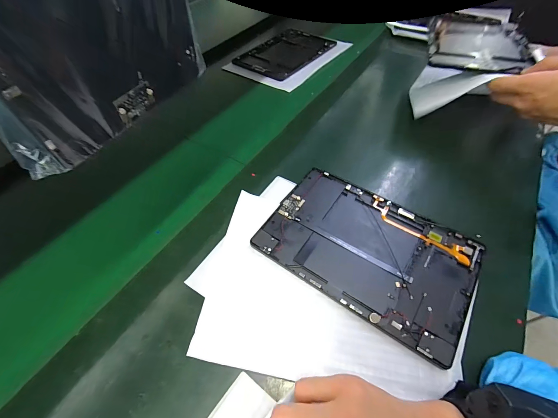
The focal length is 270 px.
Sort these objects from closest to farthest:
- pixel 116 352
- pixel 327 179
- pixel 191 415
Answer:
pixel 191 415 < pixel 116 352 < pixel 327 179

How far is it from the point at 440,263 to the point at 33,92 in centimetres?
39.1

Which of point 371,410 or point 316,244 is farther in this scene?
point 316,244

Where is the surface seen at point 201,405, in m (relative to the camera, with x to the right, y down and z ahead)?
(-0.069, 0.177, 0.242)

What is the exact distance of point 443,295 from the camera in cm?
28.9

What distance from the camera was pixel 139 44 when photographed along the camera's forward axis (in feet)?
0.704

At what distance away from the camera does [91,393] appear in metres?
0.250

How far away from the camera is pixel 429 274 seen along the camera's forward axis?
0.990ft

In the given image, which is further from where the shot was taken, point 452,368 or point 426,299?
point 426,299

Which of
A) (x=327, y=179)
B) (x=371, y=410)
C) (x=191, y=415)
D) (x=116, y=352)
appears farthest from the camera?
(x=327, y=179)

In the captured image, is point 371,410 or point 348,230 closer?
point 371,410

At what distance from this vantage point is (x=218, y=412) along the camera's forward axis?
0.234 m

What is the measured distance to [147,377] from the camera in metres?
0.259

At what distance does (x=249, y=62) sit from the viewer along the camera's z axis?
64.9 centimetres

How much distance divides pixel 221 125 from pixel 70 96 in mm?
311

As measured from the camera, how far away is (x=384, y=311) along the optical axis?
0.279 m

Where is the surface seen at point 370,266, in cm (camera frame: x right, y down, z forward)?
(10.6, 6.6, 31.1)

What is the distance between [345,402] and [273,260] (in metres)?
0.161

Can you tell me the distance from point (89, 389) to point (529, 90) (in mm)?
608

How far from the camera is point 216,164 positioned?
42.8cm

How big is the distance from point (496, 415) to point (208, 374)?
22.3cm

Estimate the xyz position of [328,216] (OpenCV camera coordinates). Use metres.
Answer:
(0.065, 0.009, 0.352)

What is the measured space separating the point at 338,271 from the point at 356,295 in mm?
32
